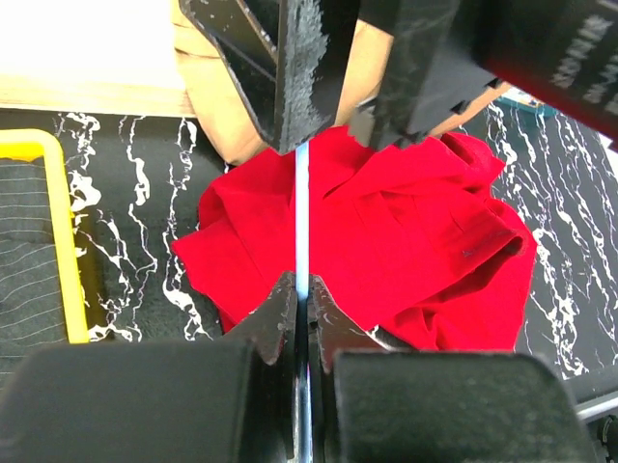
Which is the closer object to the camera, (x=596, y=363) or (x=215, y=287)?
(x=215, y=287)

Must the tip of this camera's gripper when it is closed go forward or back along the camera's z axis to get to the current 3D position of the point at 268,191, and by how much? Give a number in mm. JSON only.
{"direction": "forward", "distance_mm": 188}

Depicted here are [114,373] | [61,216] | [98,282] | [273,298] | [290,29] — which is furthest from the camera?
[98,282]

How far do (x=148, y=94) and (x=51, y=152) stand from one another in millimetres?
115

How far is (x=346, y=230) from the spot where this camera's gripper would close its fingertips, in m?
0.21

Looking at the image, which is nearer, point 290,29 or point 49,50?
point 290,29

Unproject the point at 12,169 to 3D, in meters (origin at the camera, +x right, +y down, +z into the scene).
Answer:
(-0.248, -0.055, 0.310)

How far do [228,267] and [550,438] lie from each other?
0.939 ft

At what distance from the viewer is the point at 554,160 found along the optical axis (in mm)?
647

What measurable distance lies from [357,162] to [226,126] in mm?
152

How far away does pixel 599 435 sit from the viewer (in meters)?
0.49

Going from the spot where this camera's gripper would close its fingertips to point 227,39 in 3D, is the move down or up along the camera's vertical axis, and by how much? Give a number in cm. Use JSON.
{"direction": "up", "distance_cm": 8.3}

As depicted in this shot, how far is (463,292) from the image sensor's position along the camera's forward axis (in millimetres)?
400

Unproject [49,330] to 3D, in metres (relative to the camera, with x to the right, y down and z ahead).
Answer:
(-0.193, 0.071, 0.276)

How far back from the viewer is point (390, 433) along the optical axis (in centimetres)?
3.0

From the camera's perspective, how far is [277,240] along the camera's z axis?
31.2 centimetres

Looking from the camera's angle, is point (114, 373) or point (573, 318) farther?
point (573, 318)

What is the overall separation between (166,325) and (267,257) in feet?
0.44

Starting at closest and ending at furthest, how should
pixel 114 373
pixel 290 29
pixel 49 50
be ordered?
pixel 114 373
pixel 290 29
pixel 49 50

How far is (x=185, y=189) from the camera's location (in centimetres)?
40.4

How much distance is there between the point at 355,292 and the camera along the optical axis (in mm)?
344

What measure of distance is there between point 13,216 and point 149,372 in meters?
0.35

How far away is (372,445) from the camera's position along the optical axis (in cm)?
2.9

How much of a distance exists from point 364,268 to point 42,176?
0.29 meters

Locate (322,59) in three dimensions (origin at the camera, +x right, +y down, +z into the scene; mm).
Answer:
(3, -40, 85)

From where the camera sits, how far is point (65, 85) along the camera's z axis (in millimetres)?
350

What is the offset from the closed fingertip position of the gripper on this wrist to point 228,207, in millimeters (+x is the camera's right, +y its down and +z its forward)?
(-70, -43, 180)
